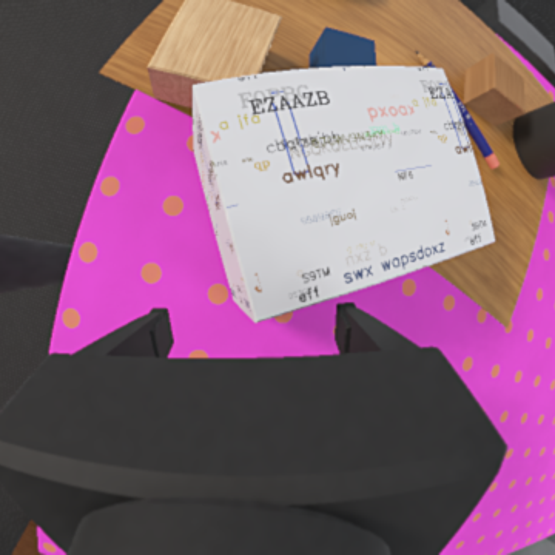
1. How much should the hand move in the plane perpendicular to the gripper's axis to point right at the box seen at (335, 181)?
A) left 3.3 cm, up 6.1 cm B) right 3.3 cm, down 6.1 cm C) right 3.3 cm, up 6.1 cm D) left 3.3 cm, down 6.1 cm
C
2. Teleop check — nudging the hand 18 cm forward, would it still be short of the block seen at (494, 90)?
A) No B) Yes
A
3. How far forward is the pen seen at (469, 122), measured from the fingertips along where the gripper points?
A) 12.6 cm B) 5.3 cm C) 3.5 cm D) 8.2 cm
A
4. Is the closest approach of the TCP's axis to the block seen at (210, 47) within 5 cm?
A) No B) Yes
A
5. What's the distance from the claw tips to the block seen at (341, 50)?
A) 17.0 cm B) 8.0 cm C) 3.8 cm D) 1.8 cm
A
6. is the block seen at (494, 90) on the gripper's right side
A) No B) Yes
B
7. What direction, left or right, puts the gripper in line with the pen seen at (469, 122)?
A) right B) left
A
8. Before grasping the spot at pixel (478, 520), what lateral and vertical alignment move is needed?
A) left 24.2 cm, up 27.9 cm B) right 24.2 cm, down 27.9 cm C) left 24.2 cm, down 27.9 cm D) right 24.2 cm, up 27.9 cm
B
